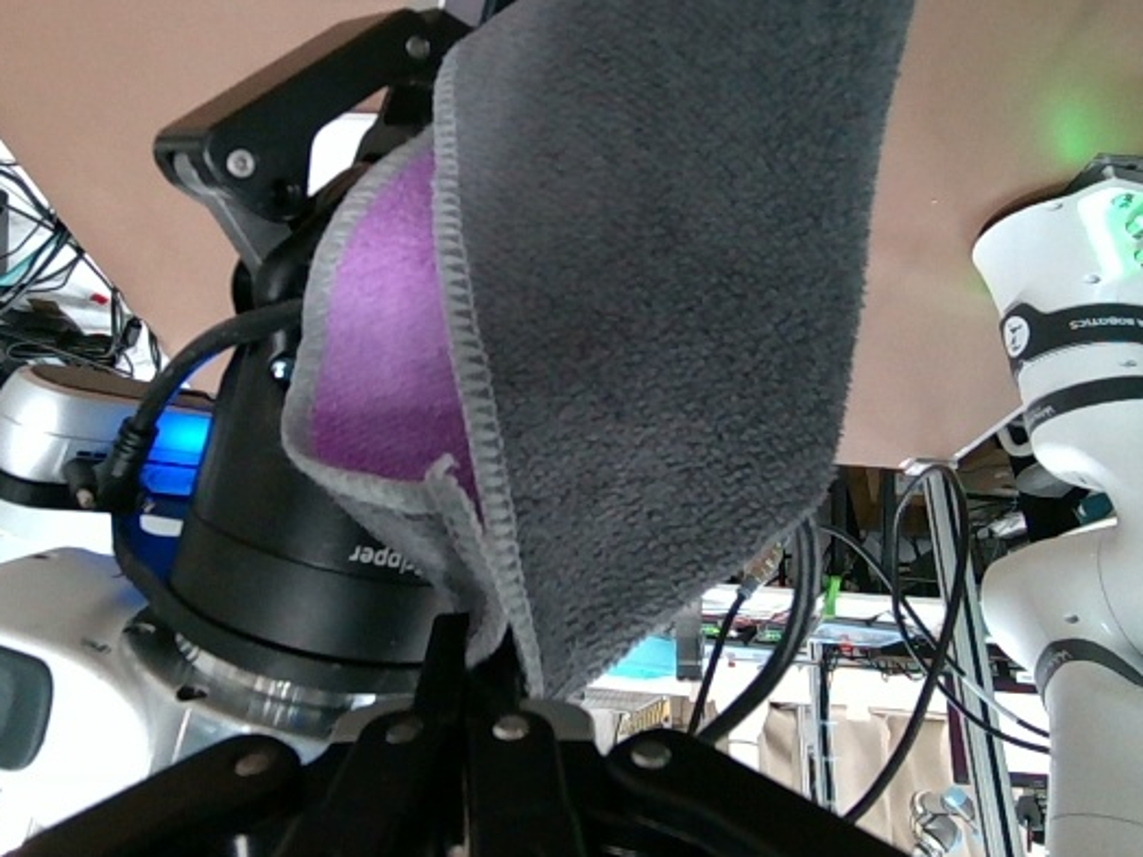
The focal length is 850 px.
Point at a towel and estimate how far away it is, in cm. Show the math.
Location: (683, 258)
Edge pixels: (355, 187), (865, 282)
Size in the image = √((865 - 355)² + (282 - 187)²) = 519 px
Real size ≈ 8.6 cm
Depth = focal length · real size / size in the image = 850 · 8.6 / 519 = 14.1 cm
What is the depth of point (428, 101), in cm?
20.4
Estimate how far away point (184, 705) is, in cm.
17.7
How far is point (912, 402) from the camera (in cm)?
111.6
